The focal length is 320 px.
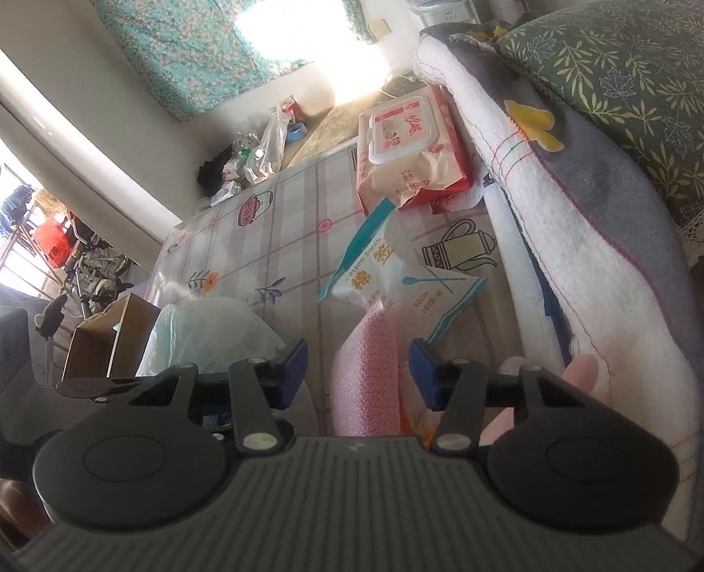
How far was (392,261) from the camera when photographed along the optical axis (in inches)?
10.32

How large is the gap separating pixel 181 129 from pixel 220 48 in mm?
586

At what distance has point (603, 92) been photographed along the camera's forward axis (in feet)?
0.61

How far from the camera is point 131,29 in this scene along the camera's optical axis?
1097mm

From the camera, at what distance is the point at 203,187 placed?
175.4 centimetres

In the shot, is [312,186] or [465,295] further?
[312,186]

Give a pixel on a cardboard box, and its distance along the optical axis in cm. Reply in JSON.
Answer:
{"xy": [106, 342], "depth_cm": 49.4}

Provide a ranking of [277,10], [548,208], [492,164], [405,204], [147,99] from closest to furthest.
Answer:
1. [548,208]
2. [492,164]
3. [405,204]
4. [277,10]
5. [147,99]

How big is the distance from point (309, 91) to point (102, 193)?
127.9 centimetres

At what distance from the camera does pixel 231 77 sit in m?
1.47

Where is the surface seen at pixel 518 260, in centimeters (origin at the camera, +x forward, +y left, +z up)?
(23.5, -12.5, 0.6)

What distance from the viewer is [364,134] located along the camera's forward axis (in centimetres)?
37.7

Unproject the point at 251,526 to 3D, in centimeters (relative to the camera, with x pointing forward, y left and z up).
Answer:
(3.5, 1.5, -3.7)

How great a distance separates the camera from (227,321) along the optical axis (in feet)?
0.95

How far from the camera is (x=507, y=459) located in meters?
0.05

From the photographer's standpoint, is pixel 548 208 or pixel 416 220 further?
pixel 416 220

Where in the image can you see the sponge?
[365,378]

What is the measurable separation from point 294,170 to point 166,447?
0.52 metres

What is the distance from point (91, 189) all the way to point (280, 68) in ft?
3.97
